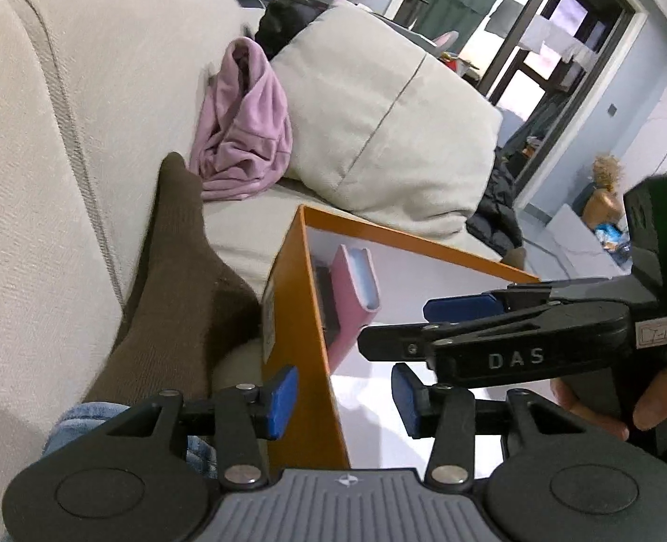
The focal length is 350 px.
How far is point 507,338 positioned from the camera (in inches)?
4.02

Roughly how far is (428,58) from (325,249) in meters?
0.481

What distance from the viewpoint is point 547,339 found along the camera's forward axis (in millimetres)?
96

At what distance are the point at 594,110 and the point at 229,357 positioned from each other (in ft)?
9.738

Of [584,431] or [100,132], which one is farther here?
[100,132]

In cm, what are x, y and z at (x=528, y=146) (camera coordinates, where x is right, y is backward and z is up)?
(177.4, -275.3, 117.9)

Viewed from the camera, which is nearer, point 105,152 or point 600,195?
point 105,152

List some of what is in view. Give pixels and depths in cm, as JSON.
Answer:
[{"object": "brown sock", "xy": [176, 280], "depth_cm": 24.4}, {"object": "card holder", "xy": [353, 299], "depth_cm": 20.6}]

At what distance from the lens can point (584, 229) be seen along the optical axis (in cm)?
212.9

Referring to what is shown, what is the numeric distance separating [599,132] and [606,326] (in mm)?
2973

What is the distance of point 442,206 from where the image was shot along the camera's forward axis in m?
0.474

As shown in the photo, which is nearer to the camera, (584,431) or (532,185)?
(584,431)

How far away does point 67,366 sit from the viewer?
0.177 meters

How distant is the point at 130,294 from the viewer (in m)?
0.275

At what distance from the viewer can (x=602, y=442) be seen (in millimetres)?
54

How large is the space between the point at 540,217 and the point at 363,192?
270.2 centimetres

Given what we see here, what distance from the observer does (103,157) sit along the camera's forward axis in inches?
8.61

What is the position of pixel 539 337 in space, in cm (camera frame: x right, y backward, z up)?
(6.5, -9.7, -2.0)
